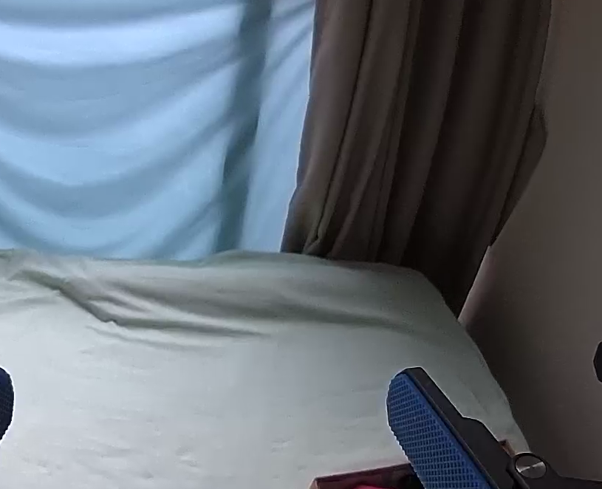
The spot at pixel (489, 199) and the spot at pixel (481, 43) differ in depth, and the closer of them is the spot at pixel (481, 43).
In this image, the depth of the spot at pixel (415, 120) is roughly 982 mm.
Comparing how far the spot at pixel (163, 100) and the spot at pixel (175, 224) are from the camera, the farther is the spot at pixel (175, 224).
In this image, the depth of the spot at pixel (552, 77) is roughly 897 mm.
